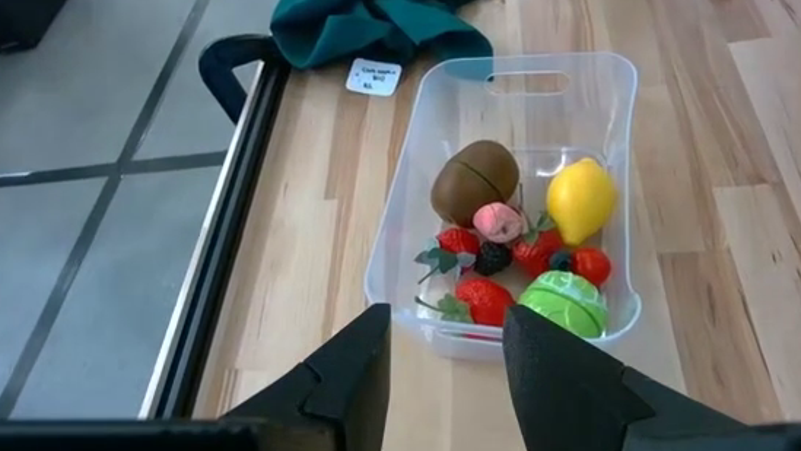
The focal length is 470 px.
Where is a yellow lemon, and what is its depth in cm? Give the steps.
Pixel: (579, 199)
Edge pixels: (552, 219), (613, 179)
Span in pixels = sqrt((613 - 552)**2 + (219 - 179)**2) = 73 px
True span ~ 4.6 cm
Distance = focal length * true span / span in pixels = 470 * 4.6 / 73 = 29.6 cm
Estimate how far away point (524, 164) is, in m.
0.37
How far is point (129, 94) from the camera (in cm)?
220.5
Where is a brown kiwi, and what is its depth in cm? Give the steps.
Pixel: (474, 183)
Edge pixels: (432, 207), (516, 160)
Span in pixels = sqrt((516 - 432)**2 + (207 - 160)**2) = 96 px
True span ~ 6.6 cm
Distance = focal length * true span / span in pixels = 470 * 6.6 / 96 = 32.3 cm
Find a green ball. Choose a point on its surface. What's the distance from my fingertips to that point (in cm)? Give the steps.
Where the fingertips would meet: at (457, 330), depth ~ 11.0 cm
Green ball: at (563, 301), depth ~ 24.6 cm
Forward = object depth - fingertip depth = 24.6 - 11.0 = 13.6 cm
Right of the fingertips ~ 6.8 cm
Down from the fingertips ~ 0.9 cm
Distance = sqrt(forward**2 + right**2 + down**2) = sqrt(13.6**2 + 6.8**2 + 0.9**2) = 15.2 cm
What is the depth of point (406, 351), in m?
0.32
